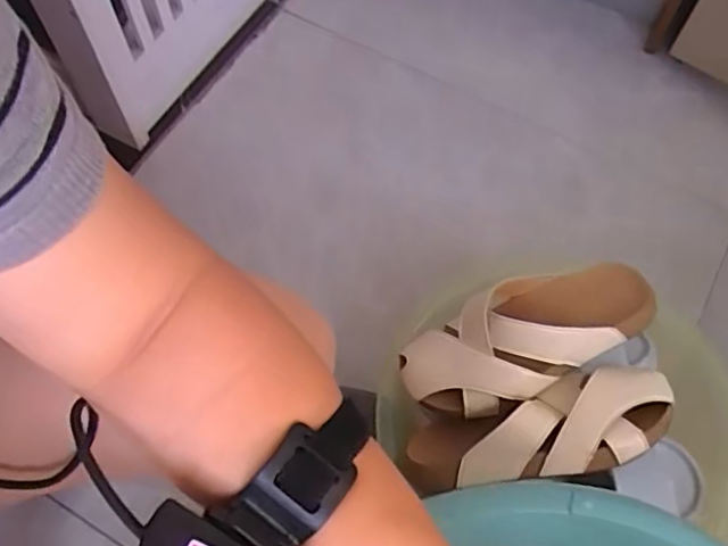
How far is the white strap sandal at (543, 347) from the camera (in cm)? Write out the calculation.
Endpoints: (415, 399), (633, 268)
True size: about 24.6 cm
Apparent size = sqrt((633 - 415)^2 + (399 - 268)^2) = 254 px
Focal length: about 670 px
Depth = focal length * true size / apparent size = 670 * 24.6 / 254 = 64.9 cm
